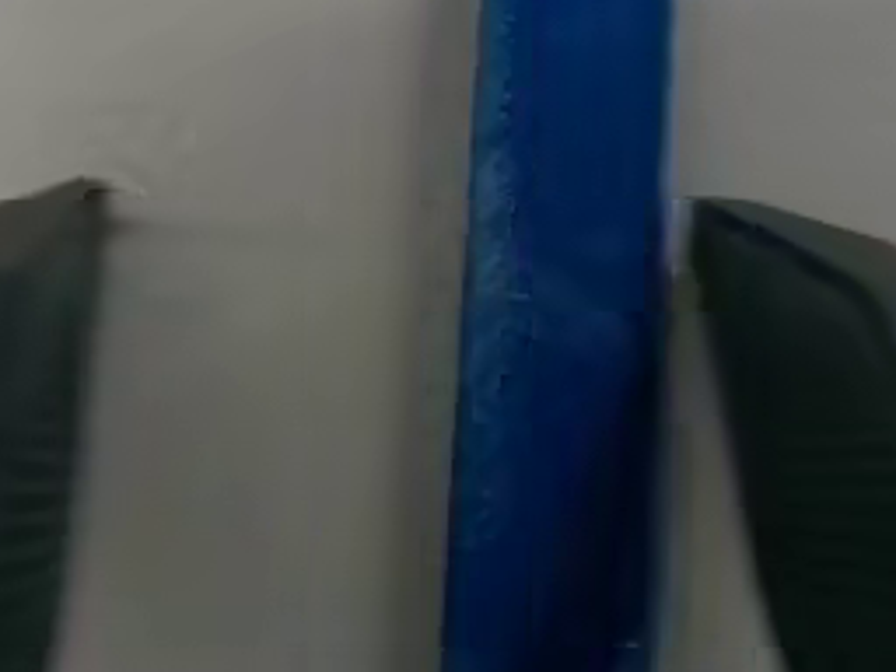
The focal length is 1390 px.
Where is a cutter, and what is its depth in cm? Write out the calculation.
Pixel: (561, 180)
Endpoints: (475, 120), (671, 131)
Apparent span = sqrt((671 - 475)^2 + (131 - 120)^2) = 196 px
Actual span: about 1.4 cm
Depth = focal length * actual span / apparent span = 1390 * 1.4 / 196 = 9.9 cm
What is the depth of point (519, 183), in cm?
9.5
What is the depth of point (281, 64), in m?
0.105
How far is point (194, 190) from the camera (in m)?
0.103
